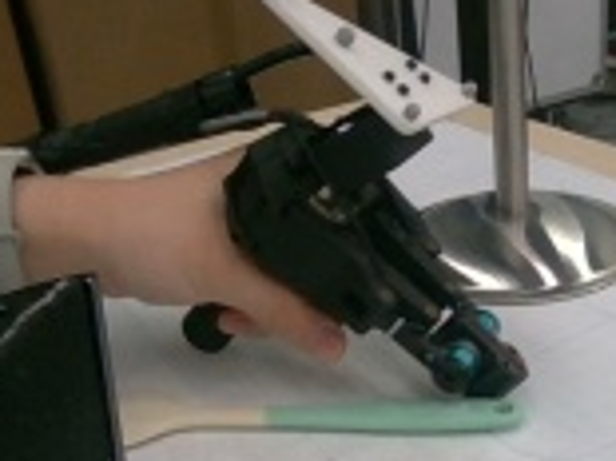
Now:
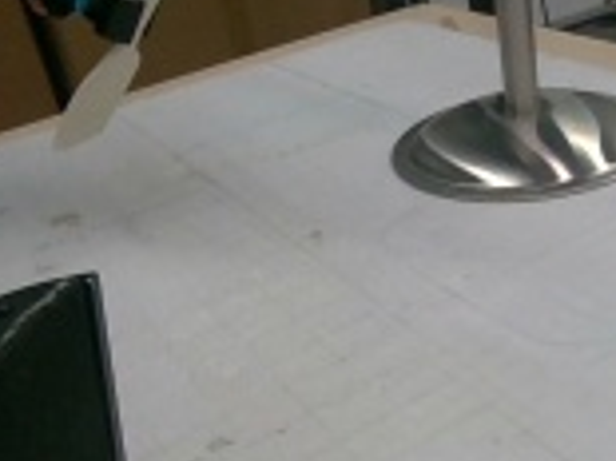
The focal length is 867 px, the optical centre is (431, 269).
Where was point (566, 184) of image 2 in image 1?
[551, 291]
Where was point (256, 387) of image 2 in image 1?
out of view
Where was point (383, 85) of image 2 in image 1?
hidden
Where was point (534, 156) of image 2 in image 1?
[522, 260]
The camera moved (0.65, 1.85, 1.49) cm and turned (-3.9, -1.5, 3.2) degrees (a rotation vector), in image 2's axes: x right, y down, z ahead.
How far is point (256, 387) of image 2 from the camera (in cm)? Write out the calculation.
Match in image 1: out of view, so can't triangulate
Depth by eye ≈ 31.5 cm
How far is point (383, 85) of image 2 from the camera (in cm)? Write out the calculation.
Match in image 1: hidden, so can't triangulate
Depth by eye ≈ 59.8 cm
